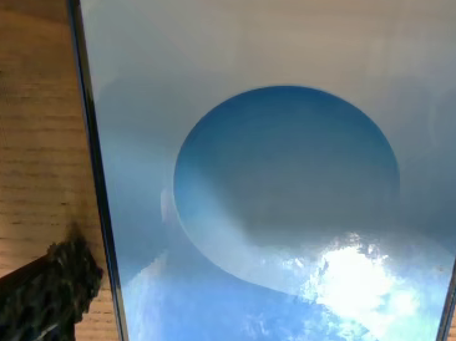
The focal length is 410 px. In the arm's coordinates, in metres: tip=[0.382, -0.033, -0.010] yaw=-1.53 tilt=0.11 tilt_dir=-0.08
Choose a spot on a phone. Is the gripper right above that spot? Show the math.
Phone: pixel (295, 35)
Spot straight below the gripper: (279, 274)
Error right in the picture ~ 0.002 m
Error up in the picture ~ 0.056 m
Picture right, in the arm's axes = (cos(yaw), sin(yaw)) = (cos(-1.53), sin(-1.53)) = (0.041, -0.999)
Picture up, in the arm's axes = (-sin(yaw), cos(yaw)) = (0.999, 0.041)
Move = error right * picture right + error up * picture up = 0.002 * (0.041, -0.999) + 0.056 * (0.999, 0.041) = (0.056, 0.000) m
Target = tip + move = (0.382, -0.033) + (0.056, 0.000) = (0.438, -0.033) m
Length of the move = sqrt(0.056**2 + 0.000**2) = 0.056 m
Lined up (within 0.02 m)? 0.056 >= 0.02, so no
